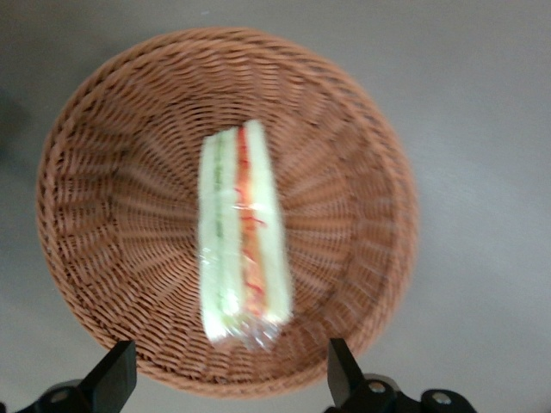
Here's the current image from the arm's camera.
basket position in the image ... (95, 172)
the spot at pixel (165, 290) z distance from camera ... 31.0 cm
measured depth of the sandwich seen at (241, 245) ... 20.7 cm
